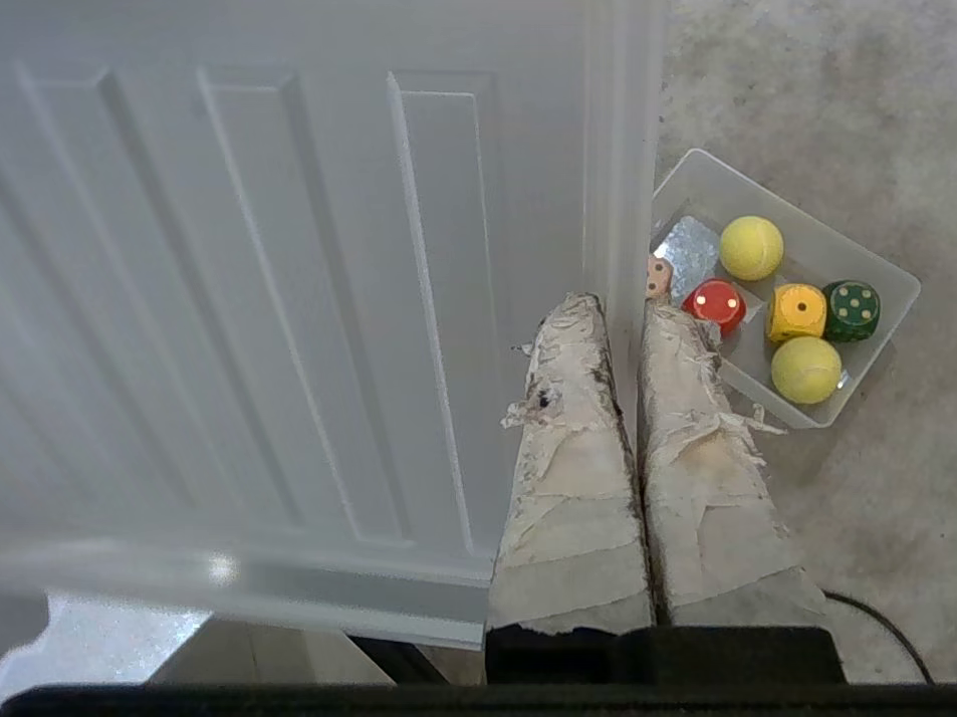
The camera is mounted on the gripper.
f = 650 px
### gripper aperture needed for the yellow die seen at (x=796, y=311)?
My estimate is 53 mm.

### Grasp planning: width of the ball seen at (x=751, y=246)?
About 62 mm across.

### Would the green die seen at (x=850, y=296) go between two walls 100 mm apart?
Yes.

